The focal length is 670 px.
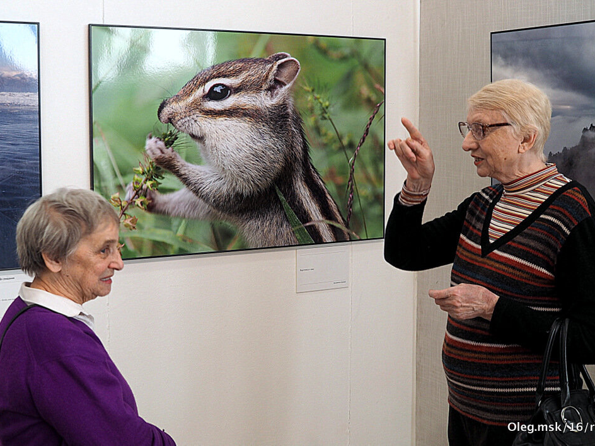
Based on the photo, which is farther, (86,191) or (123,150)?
(123,150)

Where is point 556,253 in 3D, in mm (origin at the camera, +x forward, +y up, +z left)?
(1618, -73, -623)

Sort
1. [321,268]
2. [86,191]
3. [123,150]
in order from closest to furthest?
[86,191], [123,150], [321,268]

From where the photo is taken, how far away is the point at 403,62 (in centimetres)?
292

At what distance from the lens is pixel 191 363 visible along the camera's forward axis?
98.4 inches

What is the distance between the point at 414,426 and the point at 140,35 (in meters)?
2.10

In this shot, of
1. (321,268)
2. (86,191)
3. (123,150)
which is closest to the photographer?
(86,191)

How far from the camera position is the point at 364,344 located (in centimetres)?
294

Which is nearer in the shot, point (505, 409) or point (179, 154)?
point (505, 409)

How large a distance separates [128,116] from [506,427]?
1.52 metres

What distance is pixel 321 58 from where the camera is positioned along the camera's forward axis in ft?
8.68

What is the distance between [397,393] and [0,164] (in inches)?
76.9

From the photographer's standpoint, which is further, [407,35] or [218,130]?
[407,35]

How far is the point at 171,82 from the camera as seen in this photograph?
2.34m

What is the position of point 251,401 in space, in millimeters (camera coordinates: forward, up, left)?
(2658, -707, 183)

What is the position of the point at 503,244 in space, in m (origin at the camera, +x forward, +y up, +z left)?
(1.71, -0.06, -0.52)

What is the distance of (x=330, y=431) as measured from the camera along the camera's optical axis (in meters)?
2.87

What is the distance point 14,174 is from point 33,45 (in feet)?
1.33

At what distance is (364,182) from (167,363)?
1.08m

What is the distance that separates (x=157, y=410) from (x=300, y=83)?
4.40ft

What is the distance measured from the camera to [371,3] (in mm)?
2806

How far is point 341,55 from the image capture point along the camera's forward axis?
106 inches

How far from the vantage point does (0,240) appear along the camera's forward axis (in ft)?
6.91
